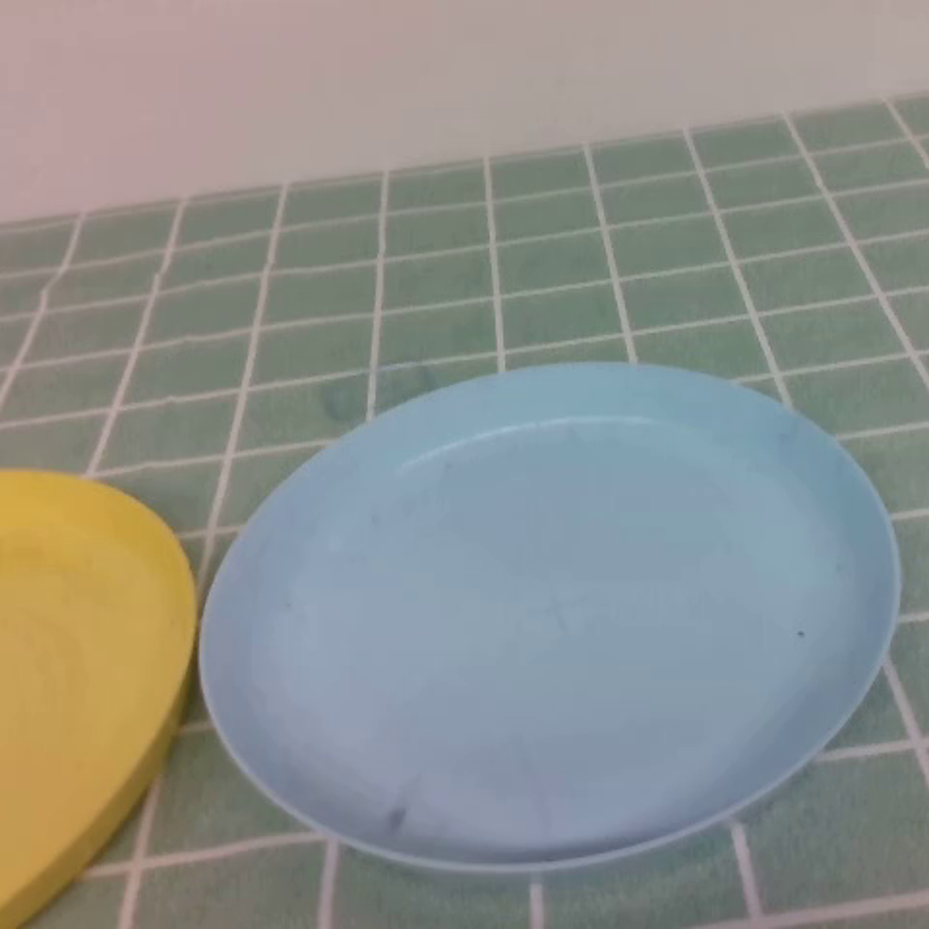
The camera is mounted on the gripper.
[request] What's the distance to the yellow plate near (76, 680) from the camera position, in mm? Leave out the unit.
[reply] 331
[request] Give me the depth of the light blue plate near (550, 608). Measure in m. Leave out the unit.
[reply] 0.335
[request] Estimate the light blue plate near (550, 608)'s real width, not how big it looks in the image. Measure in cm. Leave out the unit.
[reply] 19.0
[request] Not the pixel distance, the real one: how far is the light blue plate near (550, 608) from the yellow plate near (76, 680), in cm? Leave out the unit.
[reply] 13.4
